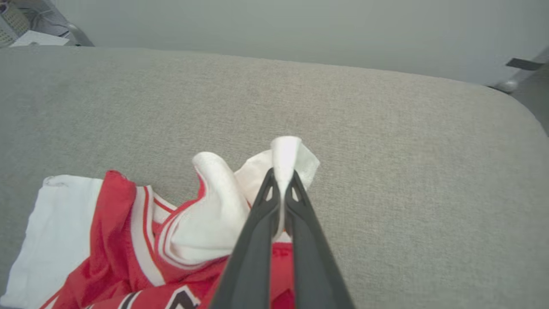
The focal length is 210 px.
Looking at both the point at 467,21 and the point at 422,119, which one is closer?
the point at 422,119

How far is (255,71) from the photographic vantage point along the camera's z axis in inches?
12.15

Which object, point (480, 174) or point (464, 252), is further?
point (480, 174)

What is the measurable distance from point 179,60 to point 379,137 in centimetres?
31.0

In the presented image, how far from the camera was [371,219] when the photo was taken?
0.666ft

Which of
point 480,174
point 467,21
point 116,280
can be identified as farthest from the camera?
point 467,21

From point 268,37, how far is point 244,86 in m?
0.266

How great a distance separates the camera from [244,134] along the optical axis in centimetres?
24.9

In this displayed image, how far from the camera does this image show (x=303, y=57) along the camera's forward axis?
51.2 centimetres

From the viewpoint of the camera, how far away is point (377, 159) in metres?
0.232

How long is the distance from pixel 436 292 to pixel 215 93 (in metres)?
0.317

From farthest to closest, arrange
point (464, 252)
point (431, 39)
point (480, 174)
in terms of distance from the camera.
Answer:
1. point (431, 39)
2. point (480, 174)
3. point (464, 252)

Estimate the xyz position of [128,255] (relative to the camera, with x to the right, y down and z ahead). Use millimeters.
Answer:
(-124, 87, 175)

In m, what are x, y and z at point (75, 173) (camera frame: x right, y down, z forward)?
(-0.225, 0.023, 0.231)

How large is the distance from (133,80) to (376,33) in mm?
451

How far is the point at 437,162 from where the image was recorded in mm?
231

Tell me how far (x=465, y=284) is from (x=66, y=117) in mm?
486

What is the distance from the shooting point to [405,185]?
219 mm

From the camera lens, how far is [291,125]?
0.832 feet

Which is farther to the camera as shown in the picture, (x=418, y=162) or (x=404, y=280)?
(x=418, y=162)

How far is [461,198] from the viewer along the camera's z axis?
0.699 feet

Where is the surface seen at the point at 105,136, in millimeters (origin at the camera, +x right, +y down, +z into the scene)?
(-205, -20, 252)

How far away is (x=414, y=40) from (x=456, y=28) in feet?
0.233
